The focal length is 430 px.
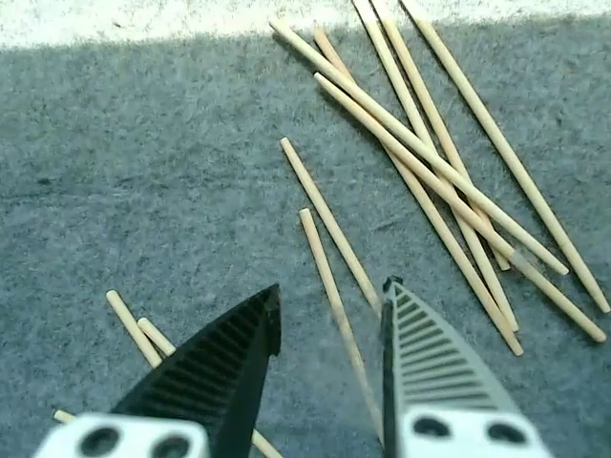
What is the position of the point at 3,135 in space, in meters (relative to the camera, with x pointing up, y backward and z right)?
(0.052, -0.235, -0.164)

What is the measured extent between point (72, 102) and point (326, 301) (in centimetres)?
17.4

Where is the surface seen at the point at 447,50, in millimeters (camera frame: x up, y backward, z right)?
(94, -224, 74)

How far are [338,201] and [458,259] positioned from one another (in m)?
0.067

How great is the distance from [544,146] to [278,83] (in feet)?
0.461

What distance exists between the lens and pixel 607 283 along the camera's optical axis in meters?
0.214

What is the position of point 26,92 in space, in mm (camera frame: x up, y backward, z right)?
(76, -236, -152)

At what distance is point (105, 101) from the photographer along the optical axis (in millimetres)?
233

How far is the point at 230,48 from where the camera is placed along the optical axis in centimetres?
23.2

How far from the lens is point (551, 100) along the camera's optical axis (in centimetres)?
22.0

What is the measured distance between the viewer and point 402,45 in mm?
223

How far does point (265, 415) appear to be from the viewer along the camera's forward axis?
221 mm

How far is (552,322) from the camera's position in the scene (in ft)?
0.704

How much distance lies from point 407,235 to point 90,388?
7.22 inches

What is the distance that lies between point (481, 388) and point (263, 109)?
0.181 metres

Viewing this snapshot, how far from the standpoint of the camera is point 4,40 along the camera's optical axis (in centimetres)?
23.8

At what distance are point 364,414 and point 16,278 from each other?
19.6 cm

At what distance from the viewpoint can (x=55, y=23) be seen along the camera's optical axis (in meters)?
0.237
